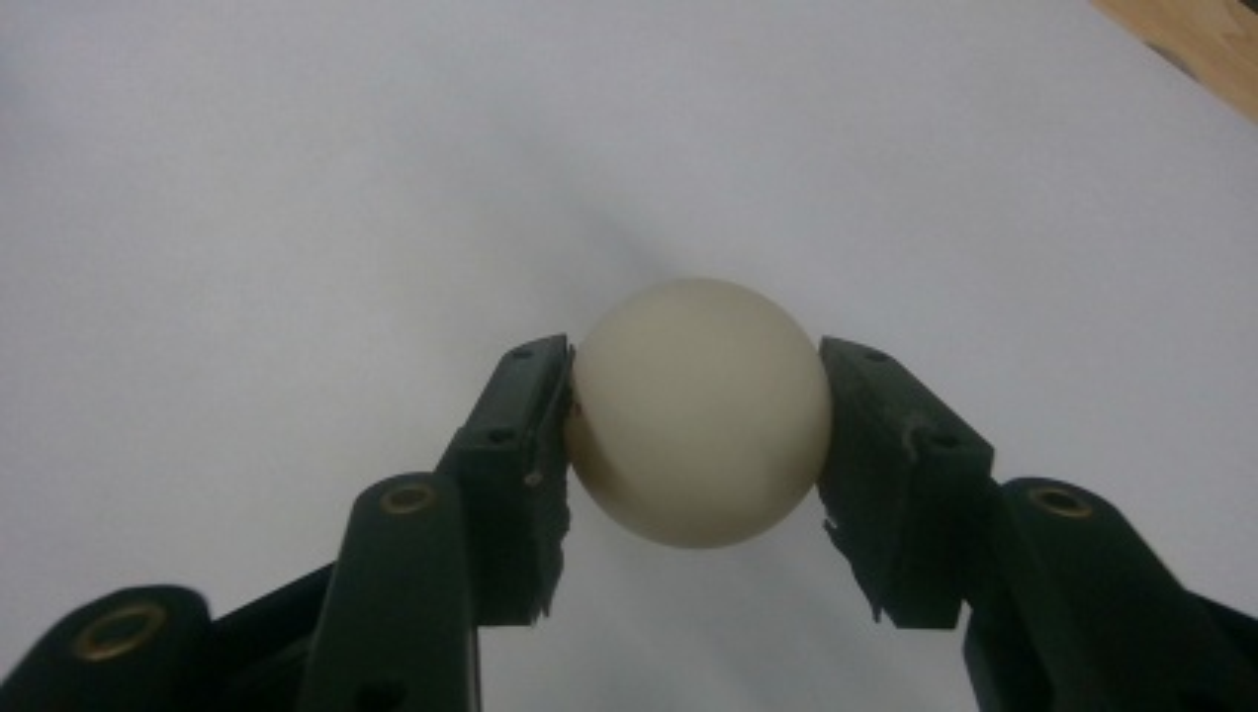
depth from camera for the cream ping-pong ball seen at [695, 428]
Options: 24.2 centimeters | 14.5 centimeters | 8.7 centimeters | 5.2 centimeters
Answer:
8.7 centimeters
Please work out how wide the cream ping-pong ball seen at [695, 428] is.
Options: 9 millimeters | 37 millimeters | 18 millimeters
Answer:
37 millimeters
